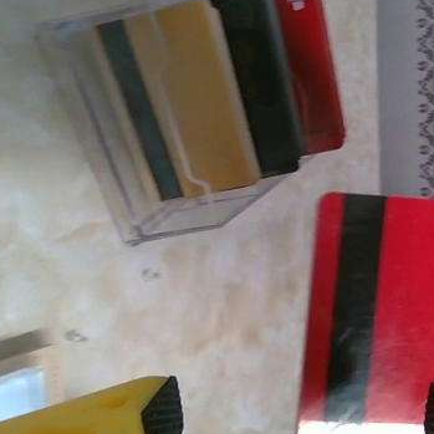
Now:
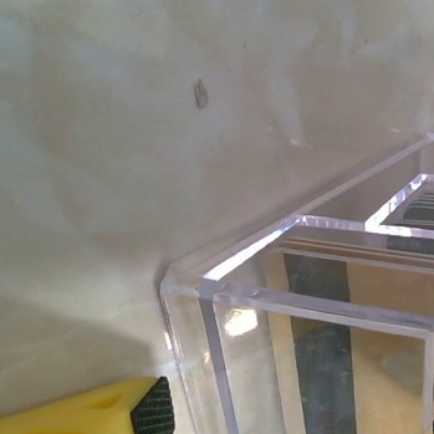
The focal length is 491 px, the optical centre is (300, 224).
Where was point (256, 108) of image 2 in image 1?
out of view
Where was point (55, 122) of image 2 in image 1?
out of view
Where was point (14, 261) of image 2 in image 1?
out of view
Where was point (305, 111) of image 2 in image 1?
out of view
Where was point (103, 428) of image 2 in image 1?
on the gripper
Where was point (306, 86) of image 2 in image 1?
out of view
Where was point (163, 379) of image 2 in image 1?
on the gripper
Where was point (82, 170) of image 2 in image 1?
out of view
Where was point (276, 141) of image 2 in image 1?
out of view
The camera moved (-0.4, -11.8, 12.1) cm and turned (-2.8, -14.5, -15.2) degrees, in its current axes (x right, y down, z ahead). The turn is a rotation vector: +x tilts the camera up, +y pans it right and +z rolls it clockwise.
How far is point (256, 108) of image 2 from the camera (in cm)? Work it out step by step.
Match in image 1: out of view, so can't triangulate
Depth by eye ≈ 9.7 cm
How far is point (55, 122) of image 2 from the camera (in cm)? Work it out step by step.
Match in image 1: out of view, so can't triangulate
Depth by eye ≈ 6.9 cm
